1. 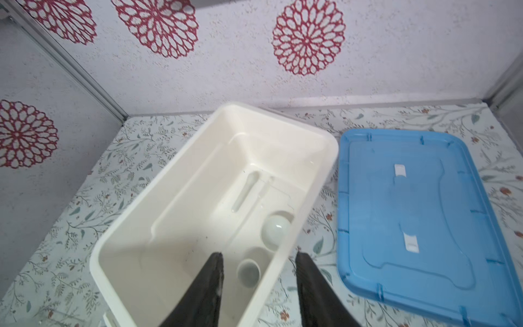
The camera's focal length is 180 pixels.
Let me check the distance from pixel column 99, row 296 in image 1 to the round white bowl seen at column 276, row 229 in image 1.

39.9 centimeters.

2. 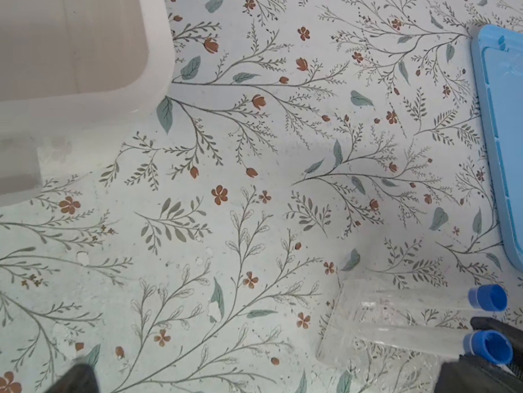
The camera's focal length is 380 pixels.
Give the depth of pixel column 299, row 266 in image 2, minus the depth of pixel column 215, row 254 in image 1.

29.1 centimeters.

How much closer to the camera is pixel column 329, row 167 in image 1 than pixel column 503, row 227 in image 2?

23.0 centimeters.

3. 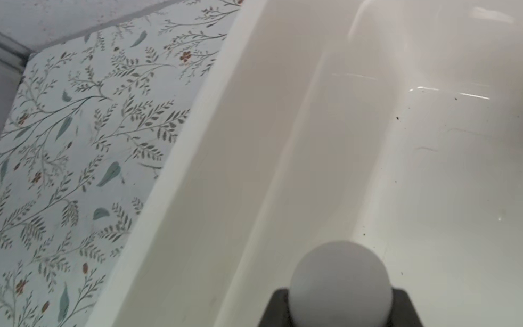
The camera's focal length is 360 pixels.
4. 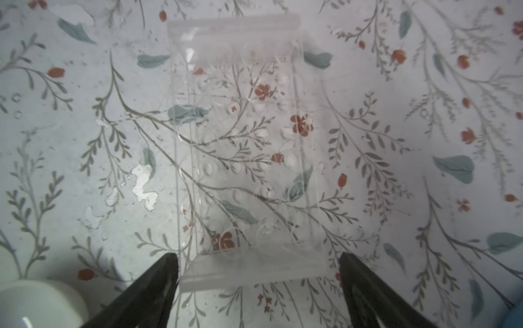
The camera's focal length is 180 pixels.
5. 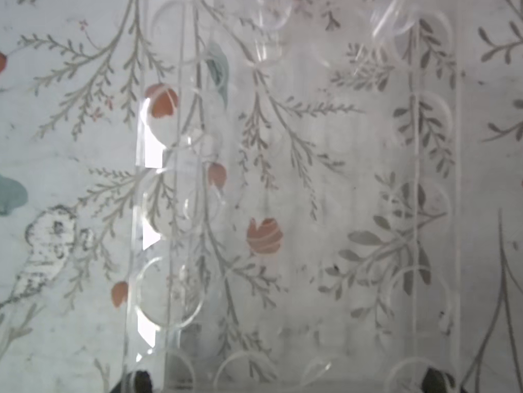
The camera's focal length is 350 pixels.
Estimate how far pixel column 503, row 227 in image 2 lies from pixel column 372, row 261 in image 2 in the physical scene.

19.7 centimeters.

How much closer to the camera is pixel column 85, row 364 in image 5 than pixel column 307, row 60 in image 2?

32.4 centimeters.

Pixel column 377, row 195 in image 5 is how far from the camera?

11.8 centimeters.

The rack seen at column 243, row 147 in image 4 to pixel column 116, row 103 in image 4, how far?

9.5 centimeters.

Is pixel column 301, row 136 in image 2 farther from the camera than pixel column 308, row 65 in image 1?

No.

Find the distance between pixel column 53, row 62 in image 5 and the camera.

12.5 centimeters.

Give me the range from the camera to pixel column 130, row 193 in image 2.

34.4 centimeters.

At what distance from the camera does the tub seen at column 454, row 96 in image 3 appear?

25.8 centimeters.

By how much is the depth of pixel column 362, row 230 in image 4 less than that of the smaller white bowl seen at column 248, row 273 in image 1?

19.2 centimeters.

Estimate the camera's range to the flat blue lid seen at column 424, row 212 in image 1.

34.1 centimeters.

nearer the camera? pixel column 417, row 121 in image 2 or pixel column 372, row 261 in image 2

Pixel column 372, row 261 in image 2.

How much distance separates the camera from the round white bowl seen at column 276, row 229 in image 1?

37.2 centimeters.

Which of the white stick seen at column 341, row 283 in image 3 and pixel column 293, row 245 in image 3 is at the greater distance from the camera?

Pixel column 293, row 245 in image 3.

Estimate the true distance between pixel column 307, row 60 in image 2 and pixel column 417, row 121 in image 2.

16.0 centimeters.

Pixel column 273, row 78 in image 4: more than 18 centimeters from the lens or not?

No.

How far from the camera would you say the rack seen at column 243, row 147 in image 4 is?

13.2 centimeters.

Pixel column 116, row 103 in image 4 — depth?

13.1 centimeters.

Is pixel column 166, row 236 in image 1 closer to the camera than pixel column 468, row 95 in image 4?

No.

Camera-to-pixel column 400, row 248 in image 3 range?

25.4 centimeters.

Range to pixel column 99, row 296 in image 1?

38.8 centimeters.

